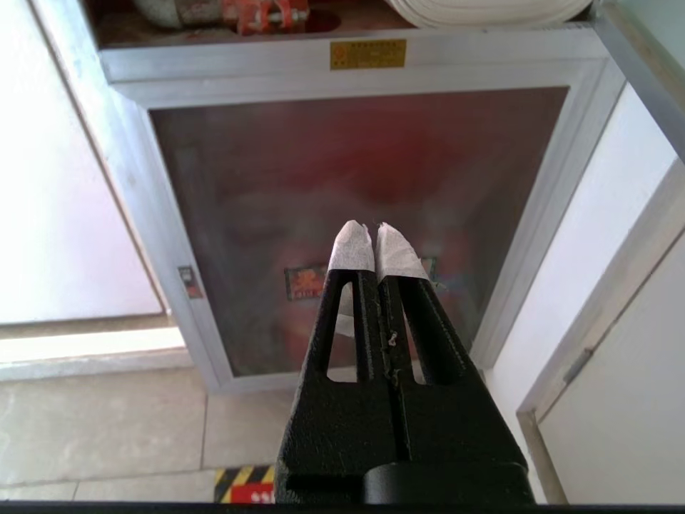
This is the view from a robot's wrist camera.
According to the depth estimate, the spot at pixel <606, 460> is 772 mm from the camera.
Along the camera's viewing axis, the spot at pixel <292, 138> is 629 mm out.
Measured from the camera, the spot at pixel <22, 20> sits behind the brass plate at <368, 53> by 135 mm.
